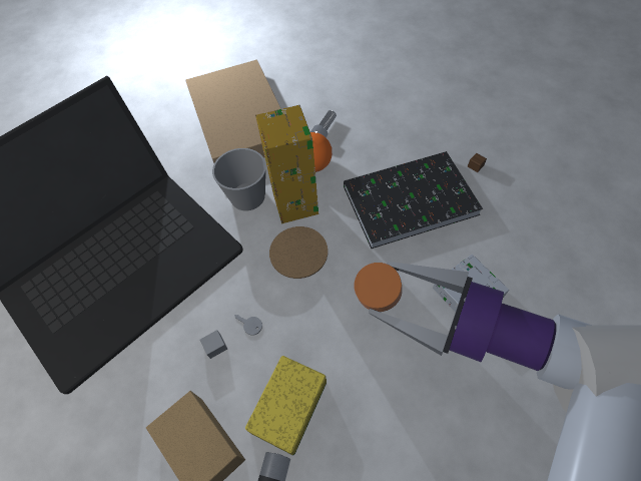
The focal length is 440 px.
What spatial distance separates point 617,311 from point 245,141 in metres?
0.664

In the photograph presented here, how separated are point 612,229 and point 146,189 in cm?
80.1

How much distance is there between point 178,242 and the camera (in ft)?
2.433

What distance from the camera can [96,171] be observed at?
2.357 ft

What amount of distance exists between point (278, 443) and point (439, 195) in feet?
1.522

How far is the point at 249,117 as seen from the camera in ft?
2.777

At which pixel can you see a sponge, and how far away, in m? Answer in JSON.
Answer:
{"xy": [286, 405], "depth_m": 0.578}

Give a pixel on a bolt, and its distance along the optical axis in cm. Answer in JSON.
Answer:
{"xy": [325, 123], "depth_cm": 85.1}

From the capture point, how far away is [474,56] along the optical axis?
967mm

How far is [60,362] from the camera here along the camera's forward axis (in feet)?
2.115

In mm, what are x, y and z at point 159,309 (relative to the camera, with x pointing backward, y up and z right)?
(-681, -105, -247)

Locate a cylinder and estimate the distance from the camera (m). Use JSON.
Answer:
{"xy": [378, 287], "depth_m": 0.530}

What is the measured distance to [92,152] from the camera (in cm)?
69.8

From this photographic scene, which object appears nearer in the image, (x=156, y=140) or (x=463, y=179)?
(x=463, y=179)

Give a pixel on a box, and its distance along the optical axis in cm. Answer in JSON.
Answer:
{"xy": [231, 106], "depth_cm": 86.4}

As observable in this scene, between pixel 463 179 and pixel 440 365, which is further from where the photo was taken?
pixel 463 179

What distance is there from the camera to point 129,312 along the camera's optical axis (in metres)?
0.680

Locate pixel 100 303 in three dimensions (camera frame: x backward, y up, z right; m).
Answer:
(-0.690, -0.097, -0.342)

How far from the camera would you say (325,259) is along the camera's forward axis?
2.369 feet

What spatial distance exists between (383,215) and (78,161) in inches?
19.32

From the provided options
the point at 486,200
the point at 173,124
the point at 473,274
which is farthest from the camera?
the point at 173,124
